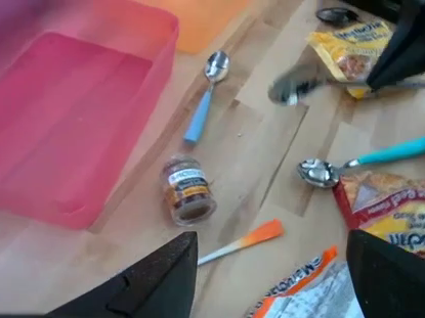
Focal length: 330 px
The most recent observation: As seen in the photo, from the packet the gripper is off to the left.
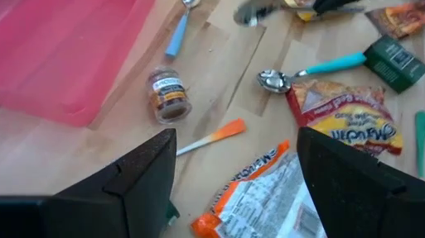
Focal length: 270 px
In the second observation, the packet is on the right.
